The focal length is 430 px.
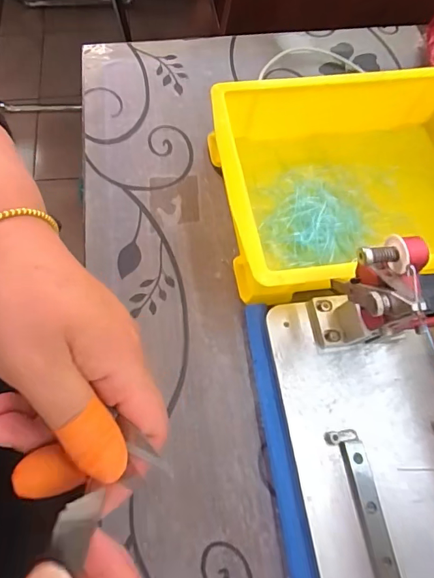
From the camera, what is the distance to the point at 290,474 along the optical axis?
13.09 inches

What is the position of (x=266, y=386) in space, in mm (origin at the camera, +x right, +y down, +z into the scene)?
(31, 61, 344)

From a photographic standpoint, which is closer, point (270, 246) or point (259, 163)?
point (270, 246)

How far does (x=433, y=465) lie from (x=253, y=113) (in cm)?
28.4

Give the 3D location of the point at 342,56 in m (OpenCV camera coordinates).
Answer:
(0.142, -0.267, 0.455)

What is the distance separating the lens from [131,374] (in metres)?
0.206

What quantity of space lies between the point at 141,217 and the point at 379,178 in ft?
0.734

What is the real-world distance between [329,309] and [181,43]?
32.6 centimetres

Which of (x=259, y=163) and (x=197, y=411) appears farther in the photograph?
(x=259, y=163)

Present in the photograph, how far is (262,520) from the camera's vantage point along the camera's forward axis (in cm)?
33.0

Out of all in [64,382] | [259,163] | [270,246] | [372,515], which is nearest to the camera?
[64,382]

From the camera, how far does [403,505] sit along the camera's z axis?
0.326m

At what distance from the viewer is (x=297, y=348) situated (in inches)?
13.44

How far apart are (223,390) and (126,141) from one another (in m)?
0.236

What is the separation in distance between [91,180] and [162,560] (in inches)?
11.03

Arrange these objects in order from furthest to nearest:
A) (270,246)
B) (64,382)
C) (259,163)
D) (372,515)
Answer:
(259,163)
(270,246)
(372,515)
(64,382)

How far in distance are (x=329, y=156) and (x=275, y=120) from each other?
0.261ft

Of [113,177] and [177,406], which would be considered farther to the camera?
[113,177]

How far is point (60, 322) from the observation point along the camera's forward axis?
189 mm

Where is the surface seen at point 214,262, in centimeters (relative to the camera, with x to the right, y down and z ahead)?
(-0.5, -2.9, 37.2)

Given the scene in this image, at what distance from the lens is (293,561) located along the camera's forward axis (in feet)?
1.060

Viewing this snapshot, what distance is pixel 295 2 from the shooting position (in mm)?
698

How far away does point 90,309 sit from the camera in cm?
19.8
